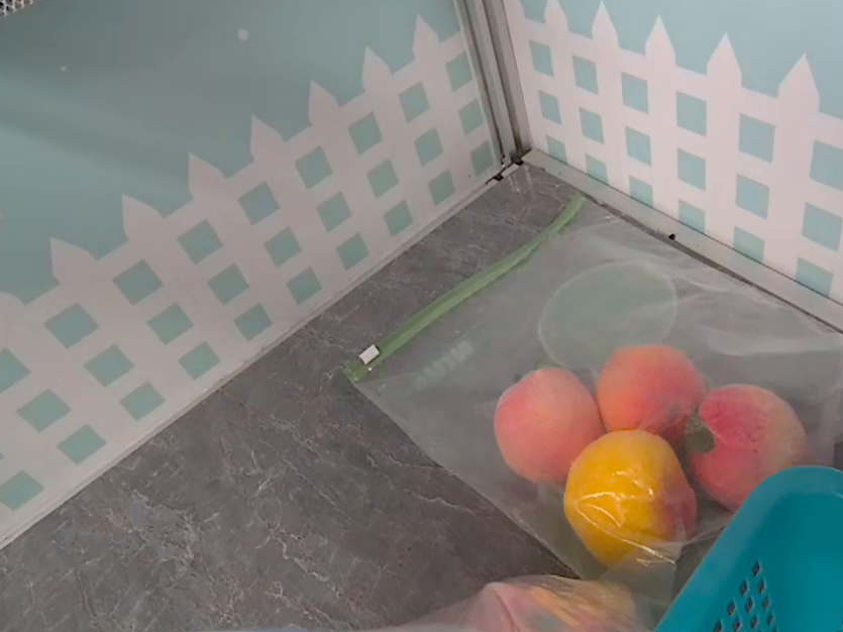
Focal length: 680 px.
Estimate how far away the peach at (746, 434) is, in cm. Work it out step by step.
Actual size: about 6.6 cm
Edges: (692, 471), (789, 405)
Apparent size = sqrt((789 - 692)^2 + (471 - 405)^2) = 117 px
Distance from the camera = focal length * actual size / apparent size = 680 * 6.6 / 117 = 38.4 cm
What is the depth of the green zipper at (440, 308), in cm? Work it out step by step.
Actual size: about 25.8 cm
Edges: (348, 377), (585, 202)
Apparent size = sqrt((585 - 348)^2 + (377 - 202)^2) = 295 px
Distance from the camera = focal length * actual size / apparent size = 680 * 25.8 / 295 = 59.5 cm
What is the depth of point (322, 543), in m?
0.47
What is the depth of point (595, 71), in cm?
60.5
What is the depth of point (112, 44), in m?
0.49
